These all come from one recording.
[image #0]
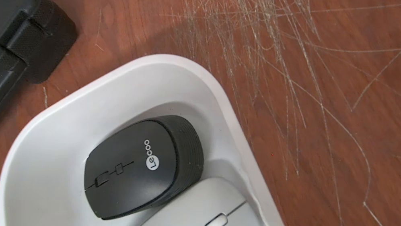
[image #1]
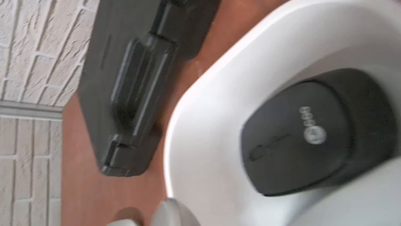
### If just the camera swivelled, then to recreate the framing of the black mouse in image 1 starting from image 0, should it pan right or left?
left

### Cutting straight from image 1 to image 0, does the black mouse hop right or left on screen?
left

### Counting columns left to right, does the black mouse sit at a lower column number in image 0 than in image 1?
yes

